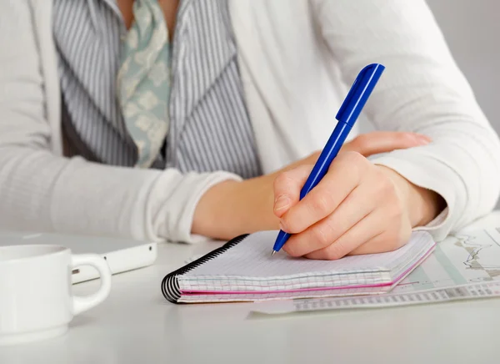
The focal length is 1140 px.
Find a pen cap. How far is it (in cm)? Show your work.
Location: (359, 93)
Opposite edges: (342, 121), (377, 63)
Span in the image = √((377 - 342)² + (121 - 63)²) = 68 px
Real span ≈ 4.5 cm
Distance from the camera = focal length · real span / span in the image = 1140 · 4.5 / 68 = 75.4 cm
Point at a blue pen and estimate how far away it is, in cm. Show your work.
Location: (339, 132)
Opposite edges: (272, 254), (376, 63)
Span in the image = √((376 - 272)² + (254 - 63)²) = 217 px
Real span ≈ 14.5 cm
Distance from the camera = focal length · real span / span in the image = 1140 · 14.5 / 217 = 76.2 cm
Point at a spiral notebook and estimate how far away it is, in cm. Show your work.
Location: (289, 274)
Opposite edges: (162, 284), (432, 251)
Span in the image = √((432 - 162)² + (284 - 251)²) = 272 px
Real span ≈ 17.2 cm
Distance from the camera = focal length · real span / span in the image = 1140 · 17.2 / 272 = 72.1 cm
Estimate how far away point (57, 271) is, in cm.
65.0
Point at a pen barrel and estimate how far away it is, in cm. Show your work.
Location: (327, 156)
Opposite edges: (301, 199), (347, 123)
Span in the image = √((347 - 301)² + (199 - 123)²) = 89 px
Real span ≈ 6.0 cm
Distance from the camera = focal length · real span / span in the image = 1140 · 6.0 / 89 = 76.9 cm
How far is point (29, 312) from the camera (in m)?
0.642
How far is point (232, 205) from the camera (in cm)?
97.8
